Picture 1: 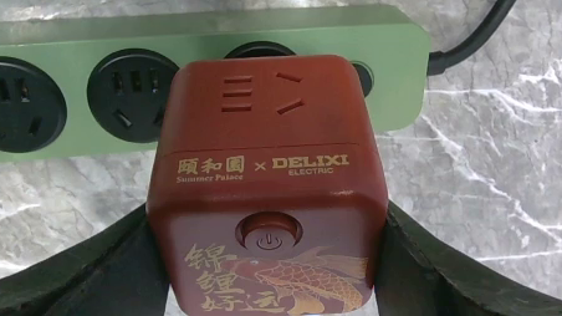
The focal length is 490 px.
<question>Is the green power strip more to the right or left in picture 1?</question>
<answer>right</answer>
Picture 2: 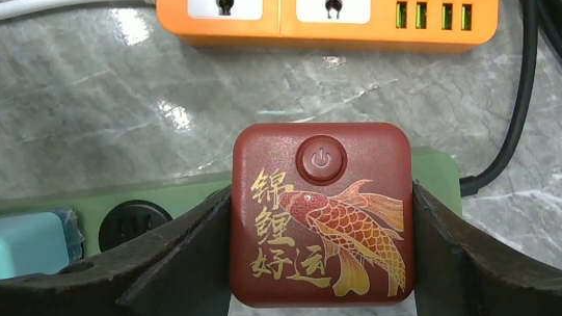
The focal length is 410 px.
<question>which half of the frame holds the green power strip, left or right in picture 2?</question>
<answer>right</answer>
